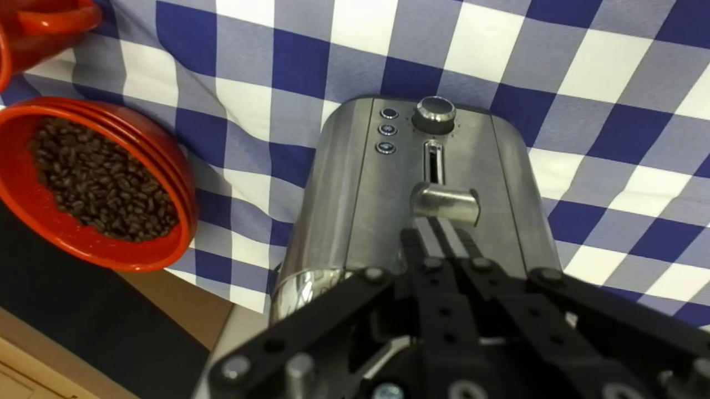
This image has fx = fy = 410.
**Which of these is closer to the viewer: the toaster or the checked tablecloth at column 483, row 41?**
The toaster.

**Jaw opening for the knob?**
25 mm.

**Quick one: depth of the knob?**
251 mm.

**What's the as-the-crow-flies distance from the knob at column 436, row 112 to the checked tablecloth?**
66 mm.

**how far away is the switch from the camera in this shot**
179 mm.

